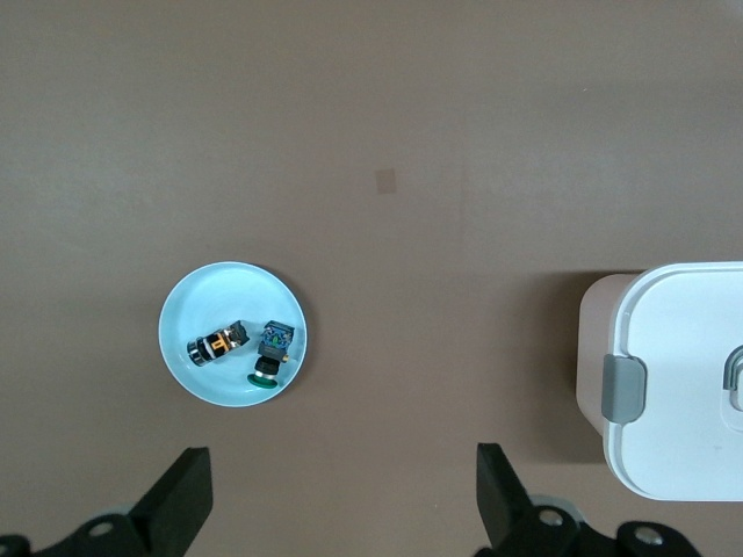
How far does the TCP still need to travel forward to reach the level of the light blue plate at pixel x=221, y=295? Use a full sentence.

Along where the gripper points, the separation between its tips and the light blue plate at pixel x=221, y=295 is 40.4 centimetres.

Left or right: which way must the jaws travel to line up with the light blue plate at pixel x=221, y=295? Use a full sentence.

The lateral correction needed for the light blue plate at pixel x=221, y=295 is to the left.

